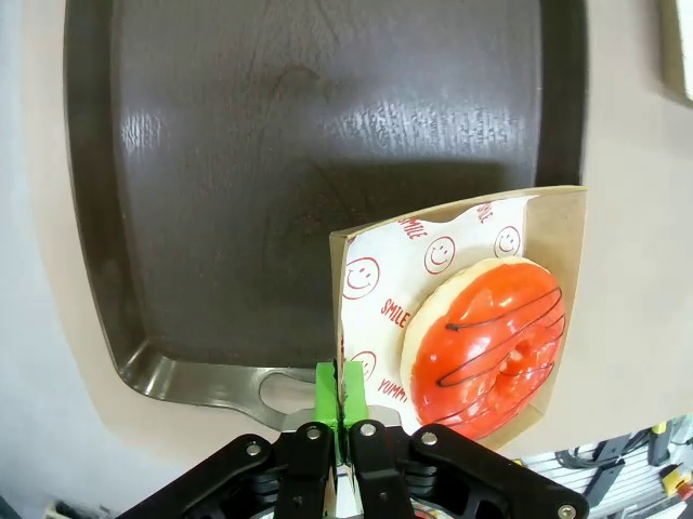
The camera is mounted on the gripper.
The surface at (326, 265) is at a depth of 23 centimeters.
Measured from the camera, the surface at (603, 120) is 20 centimeters away.
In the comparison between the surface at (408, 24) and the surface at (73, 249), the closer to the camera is the surface at (408, 24).
